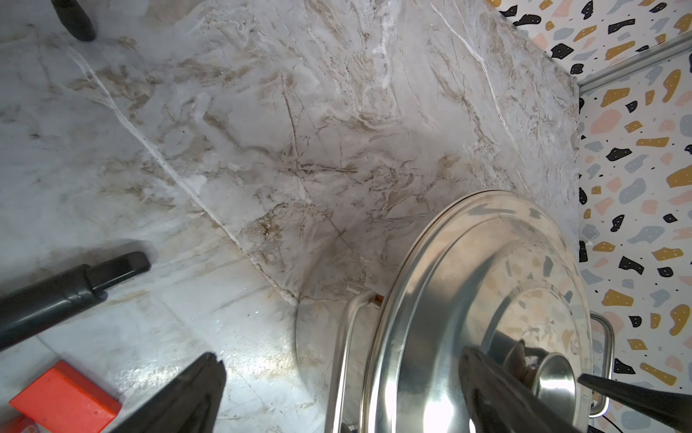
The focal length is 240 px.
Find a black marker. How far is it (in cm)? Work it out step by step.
Pixel: (71, 289)
Opposite edges: (59, 273), (78, 313)
Size in the image = √((78 - 59)² + (313 - 273)²) = 44 px
True size ≈ 3.1 cm
Distance = focal length · true size / size in the image = 240 · 3.1 / 44 = 16.9 cm
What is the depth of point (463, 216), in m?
0.17
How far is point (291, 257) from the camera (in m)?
0.28
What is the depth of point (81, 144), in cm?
20.1
